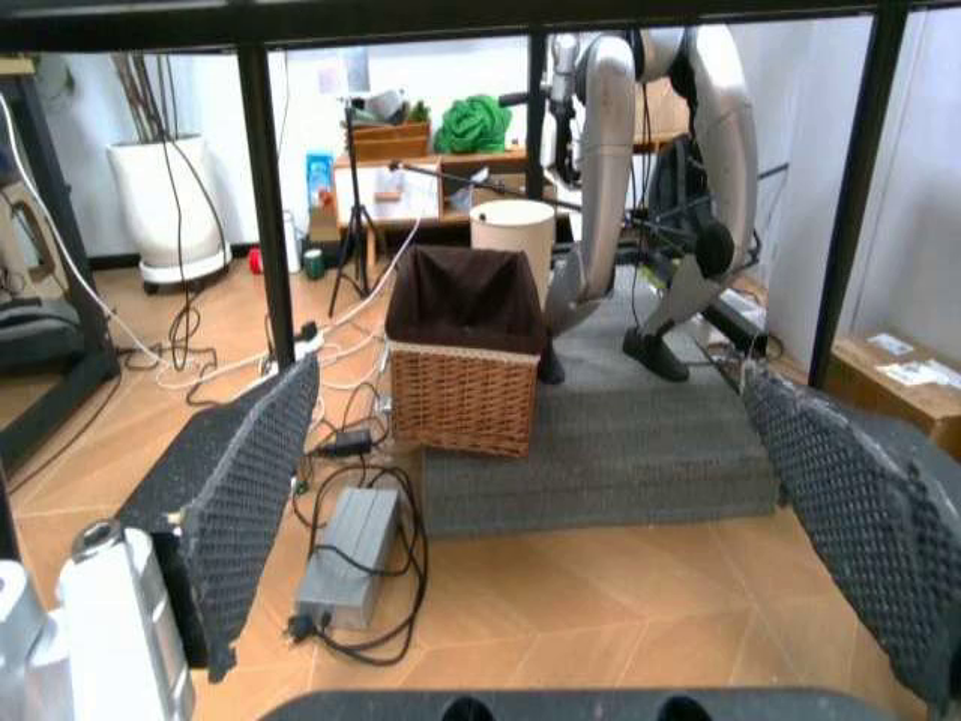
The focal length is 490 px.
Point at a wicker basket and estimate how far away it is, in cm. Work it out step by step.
Pixel: (461, 398)
Edge pixels: (392, 392), (534, 406)
Apparent span = √((534 - 392)² + (406 - 392)²) = 143 px
Real span ≈ 29.2 cm
Depth = focal length × real span / apparent span = 490 × 29.2 / 143 = 100.1 cm
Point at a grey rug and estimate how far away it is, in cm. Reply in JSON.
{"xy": [632, 446], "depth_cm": 105.5}
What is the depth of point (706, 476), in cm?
101.4
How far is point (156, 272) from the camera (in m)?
2.159
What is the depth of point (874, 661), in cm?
79.0
